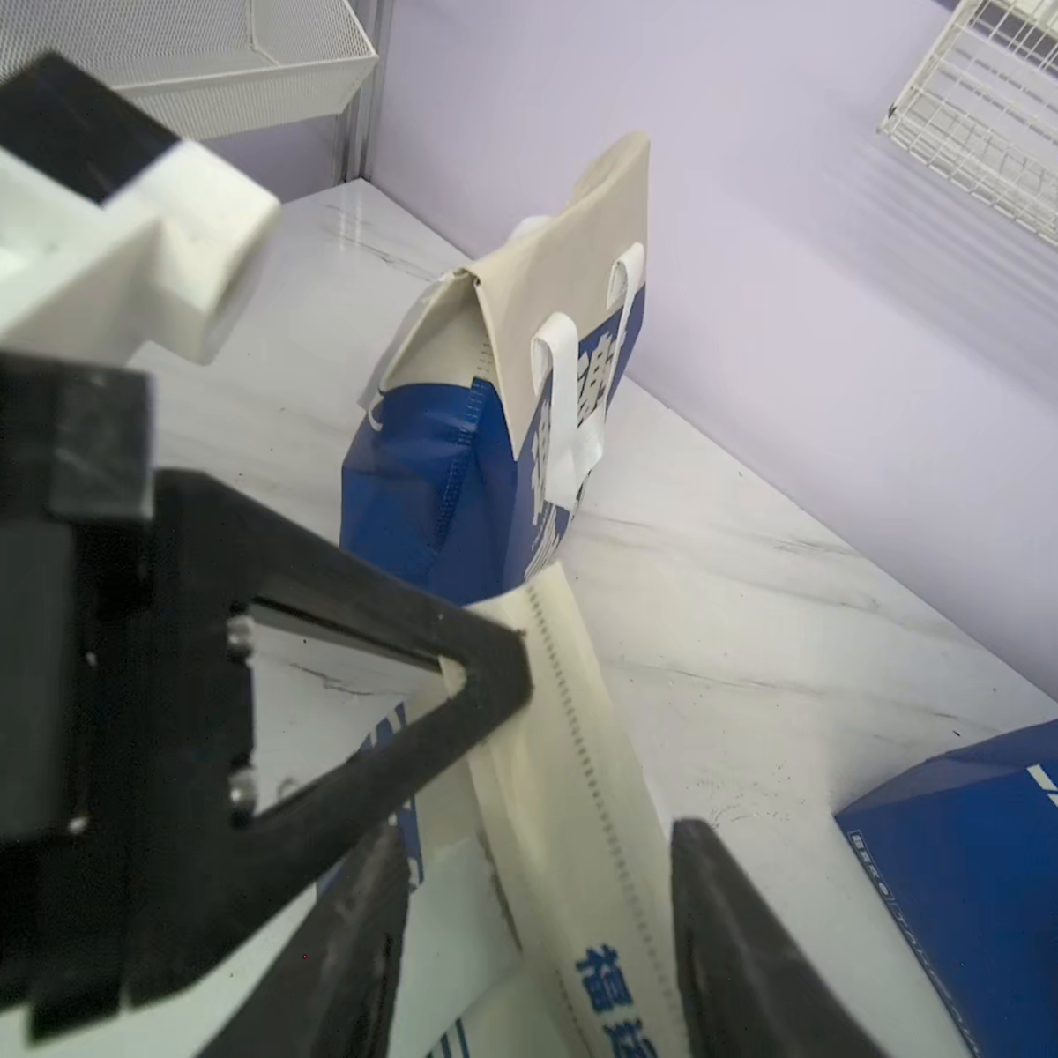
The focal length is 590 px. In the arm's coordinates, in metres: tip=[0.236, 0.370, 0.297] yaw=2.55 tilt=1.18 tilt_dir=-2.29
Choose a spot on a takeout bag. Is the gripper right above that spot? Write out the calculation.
Takeout bag: at (568, 733)
Spot straight below the gripper: (468, 906)
Offset right in the picture ≈ 0.012 m
Offset up in the picture ≈ 0.026 m
Picture right, in the arm's axes = (cos(yaw), sin(yaw)) = (cos(2.55), sin(2.55)) = (-0.830, 0.558)
Picture up, in the arm's axes = (-sin(yaw), cos(yaw)) = (-0.558, -0.830)
Move = offset right × picture right + offset up × picture up = 0.012 × (-0.830, 0.558) + 0.026 × (-0.558, -0.830) = (-0.024, -0.015) m
Target = tip + move = (0.236, 0.370) + (-0.024, -0.015) = (0.212, 0.355) m
Distance to move = √((-0.024)² + (-0.015)²) = 0.028 m
Lined up (within 0.02 m)? 0.028 ≥ 0.02, so no
